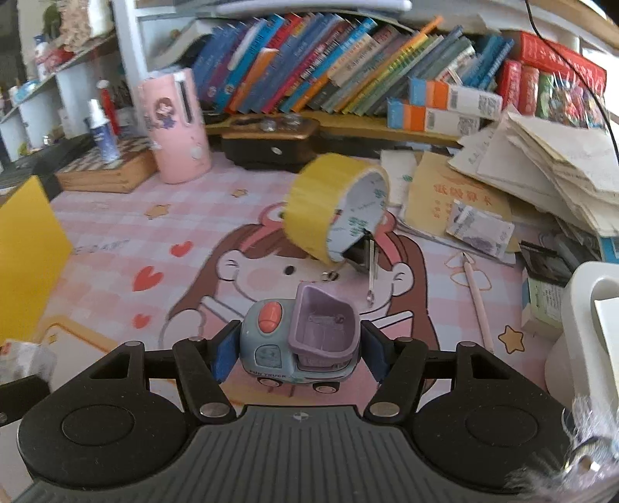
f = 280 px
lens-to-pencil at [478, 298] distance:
20 cm
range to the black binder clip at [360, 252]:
20 cm
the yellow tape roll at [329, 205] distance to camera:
19 cm
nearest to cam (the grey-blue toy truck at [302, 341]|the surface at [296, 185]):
The grey-blue toy truck at [302, 341]
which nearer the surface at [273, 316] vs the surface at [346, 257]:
The surface at [273, 316]
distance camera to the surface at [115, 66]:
67 cm
